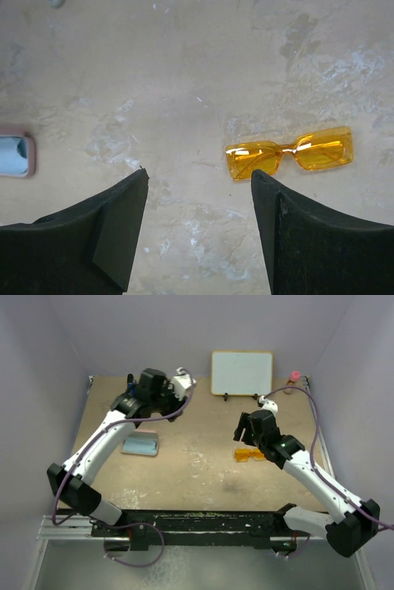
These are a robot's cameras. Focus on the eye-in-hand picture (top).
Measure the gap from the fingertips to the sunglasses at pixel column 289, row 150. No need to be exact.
17 centimeters

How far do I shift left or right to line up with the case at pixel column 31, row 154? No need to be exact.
29 centimeters left

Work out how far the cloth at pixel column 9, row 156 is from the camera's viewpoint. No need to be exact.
42 centimeters

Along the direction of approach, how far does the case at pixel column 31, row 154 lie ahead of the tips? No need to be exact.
17 centimeters

